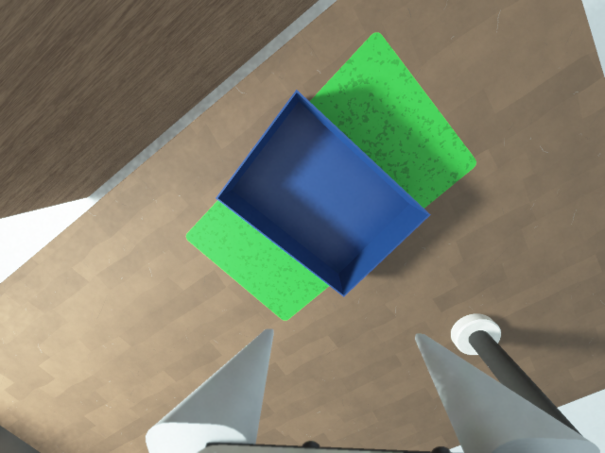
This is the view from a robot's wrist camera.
The bin at (320, 197) has a depth from the camera of 44 cm.
The distance from the bin at (320, 197) to the surface at (353, 208) is 6 cm.
Measured from the camera, the surface at (6, 268) sits behind the surface at (106, 40) by 87 cm.
